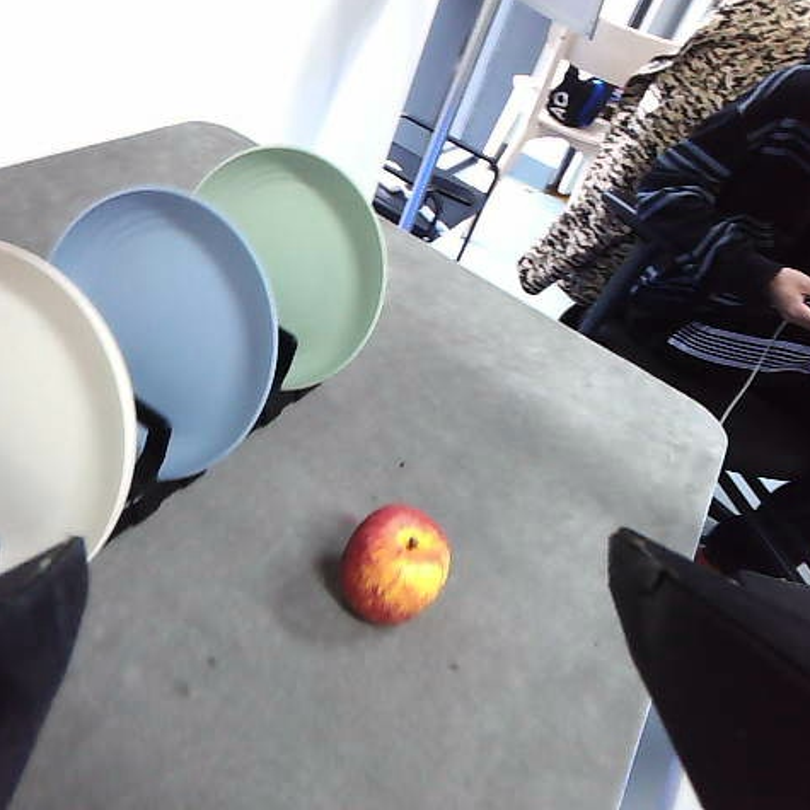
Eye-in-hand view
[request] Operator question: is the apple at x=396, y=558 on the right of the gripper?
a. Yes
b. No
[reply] a
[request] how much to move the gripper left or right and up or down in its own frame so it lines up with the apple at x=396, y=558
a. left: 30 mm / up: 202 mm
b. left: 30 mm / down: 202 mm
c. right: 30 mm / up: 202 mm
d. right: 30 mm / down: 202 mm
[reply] d
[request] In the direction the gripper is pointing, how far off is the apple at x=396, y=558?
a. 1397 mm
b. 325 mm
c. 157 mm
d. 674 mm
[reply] b
